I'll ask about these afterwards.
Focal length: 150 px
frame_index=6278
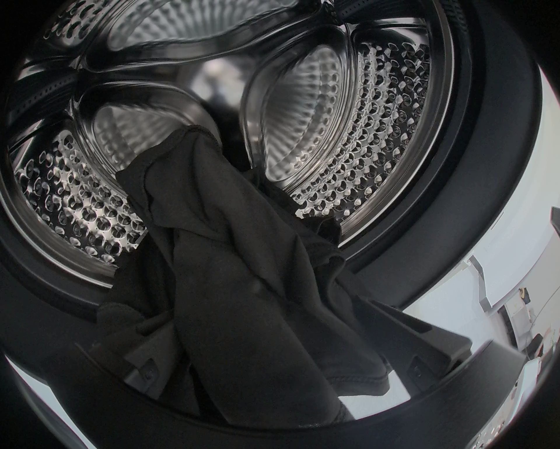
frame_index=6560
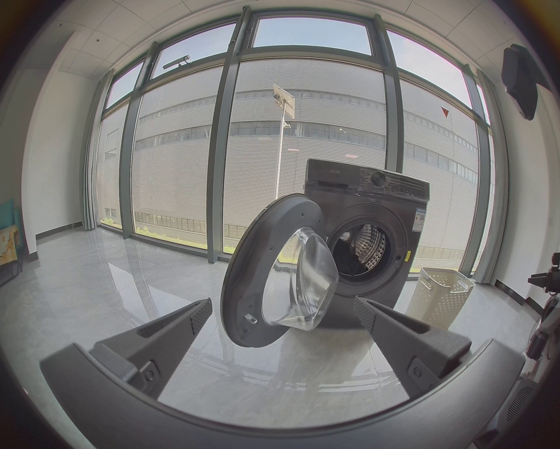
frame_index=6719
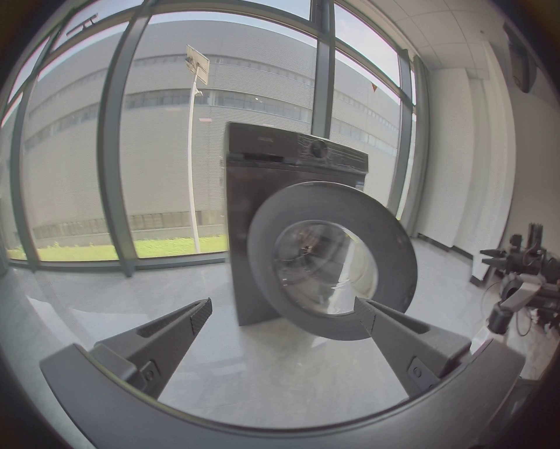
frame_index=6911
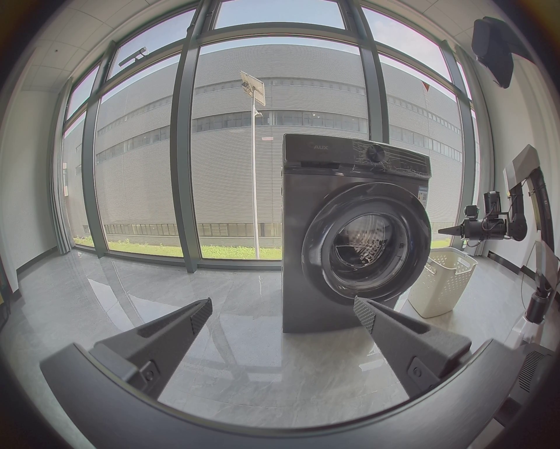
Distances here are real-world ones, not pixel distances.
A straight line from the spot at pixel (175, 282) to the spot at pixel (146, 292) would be 24 centimetres long.
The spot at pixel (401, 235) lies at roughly 49 centimetres from the camera.
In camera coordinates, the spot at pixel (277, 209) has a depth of 113 centimetres.
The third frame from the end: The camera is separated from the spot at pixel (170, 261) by 122 centimetres.
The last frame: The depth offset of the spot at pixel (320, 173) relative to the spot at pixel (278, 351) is -11 centimetres.
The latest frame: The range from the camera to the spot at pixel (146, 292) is 82 centimetres.
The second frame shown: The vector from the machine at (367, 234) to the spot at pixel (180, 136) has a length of 178 centimetres.
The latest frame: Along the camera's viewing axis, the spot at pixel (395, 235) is 50 centimetres out.
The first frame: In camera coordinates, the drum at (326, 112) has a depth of 27 centimetres.
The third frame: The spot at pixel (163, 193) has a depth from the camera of 85 centimetres.
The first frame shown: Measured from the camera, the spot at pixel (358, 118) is 25 centimetres away.
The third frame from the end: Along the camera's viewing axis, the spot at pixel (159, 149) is 129 centimetres out.
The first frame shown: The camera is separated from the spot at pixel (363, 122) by 24 centimetres.
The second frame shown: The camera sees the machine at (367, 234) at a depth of 63 centimetres.
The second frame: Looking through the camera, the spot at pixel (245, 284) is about 25 centimetres away.
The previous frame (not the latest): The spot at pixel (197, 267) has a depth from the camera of 103 centimetres.
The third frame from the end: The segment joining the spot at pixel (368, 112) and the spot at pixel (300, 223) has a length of 133 centimetres.
